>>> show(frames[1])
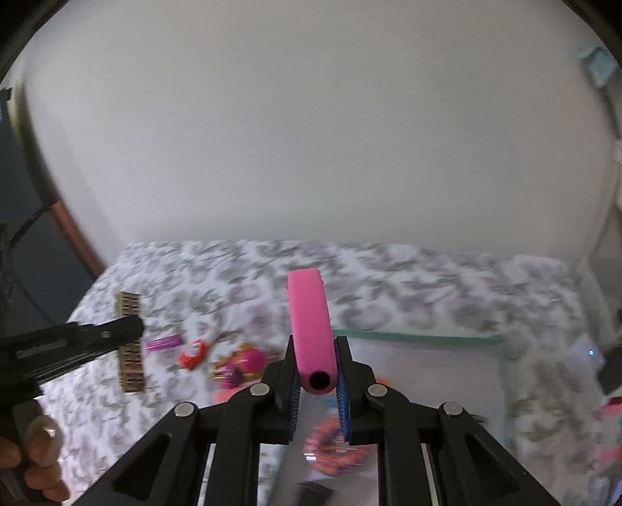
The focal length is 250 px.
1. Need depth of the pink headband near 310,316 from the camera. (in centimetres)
The pink headband near 310,316 sits about 9.6 centimeters away.
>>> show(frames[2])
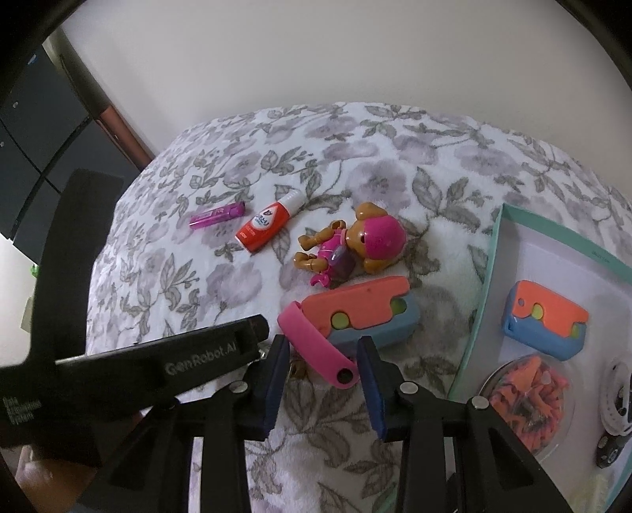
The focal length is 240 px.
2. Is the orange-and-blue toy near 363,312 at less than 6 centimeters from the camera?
no
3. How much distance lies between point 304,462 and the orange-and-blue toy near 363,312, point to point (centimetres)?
Around 11.1 centimeters, point to point.
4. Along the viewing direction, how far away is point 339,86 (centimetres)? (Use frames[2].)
32.5 centimeters or so.
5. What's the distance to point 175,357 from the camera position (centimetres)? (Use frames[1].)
It's about 34.2 centimeters away.
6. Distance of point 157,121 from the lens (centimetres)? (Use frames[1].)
Approximately 45.4 centimeters.
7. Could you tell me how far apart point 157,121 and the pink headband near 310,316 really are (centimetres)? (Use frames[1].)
It comes to 62.3 centimeters.
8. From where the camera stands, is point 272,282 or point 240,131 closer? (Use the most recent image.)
Looks like point 272,282.
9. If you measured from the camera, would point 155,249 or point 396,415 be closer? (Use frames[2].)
The closer one is point 396,415.
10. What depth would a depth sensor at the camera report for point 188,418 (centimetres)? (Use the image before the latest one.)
Maybe 5.8 centimeters.
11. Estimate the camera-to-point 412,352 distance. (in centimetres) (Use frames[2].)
About 14.5 centimeters from the camera.
